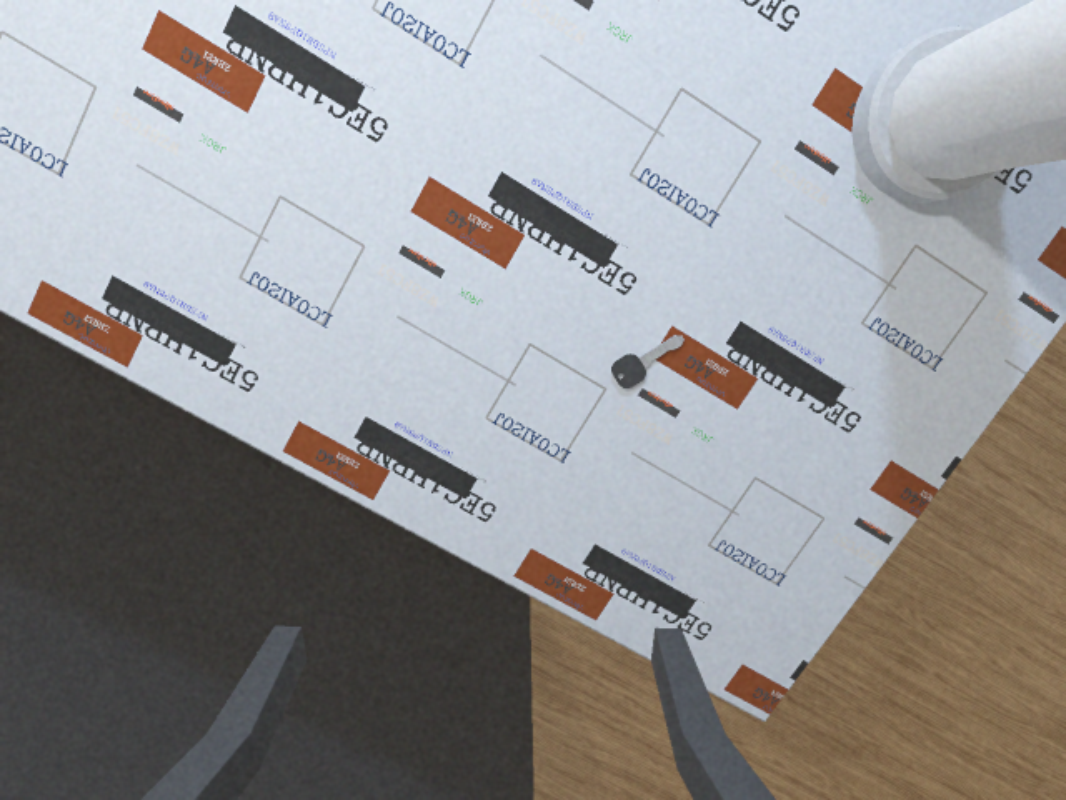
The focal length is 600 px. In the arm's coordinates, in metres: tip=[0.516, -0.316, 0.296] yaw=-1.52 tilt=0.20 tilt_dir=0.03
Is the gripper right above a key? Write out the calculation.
Key: pixel (638, 365)
Spot straight below the gripper: (507, 412)
Gap right in the picture ≈ 0.082 m
Gap up in the picture ≈ 0.031 m
Picture right, in the arm's axes = (cos(yaw), sin(yaw)) = (cos(-1.52), sin(-1.52)) = (0.051, -0.999)
Picture up, in the arm's axes = (-sin(yaw), cos(yaw)) = (0.999, 0.051)
Move = gap right × picture right + gap up × picture up = 0.082 × (0.051, -0.999) + 0.031 × (0.999, 0.051) = (0.035, -0.080) m
New position = tip + move = (0.516, -0.316) + (0.035, -0.080) = (0.551, -0.396) m
Length of the move = √(0.035² + (-0.080)²) = 0.087 m
Lined up (within 0.02 m)? 0.087 ≥ 0.02, so no
